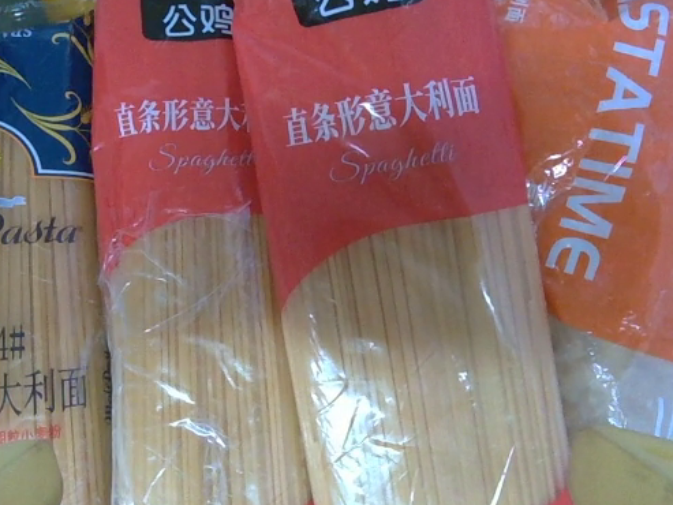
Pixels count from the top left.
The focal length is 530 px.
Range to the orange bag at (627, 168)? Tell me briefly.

The distance from the camera to the orange bag at (627, 168) is 17.5 cm.

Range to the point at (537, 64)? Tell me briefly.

The distance from the camera to the point at (537, 64) is 17.8 cm.

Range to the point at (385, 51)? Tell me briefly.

The distance from the camera to the point at (385, 51) is 15.7 cm.

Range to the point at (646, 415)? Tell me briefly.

The distance from the camera to the point at (646, 415) is 17.9 cm.

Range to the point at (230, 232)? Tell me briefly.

The distance from the camera to the point at (230, 232) is 18.0 cm.

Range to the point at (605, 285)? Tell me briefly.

The distance from the camera to the point at (605, 285) is 17.8 cm.

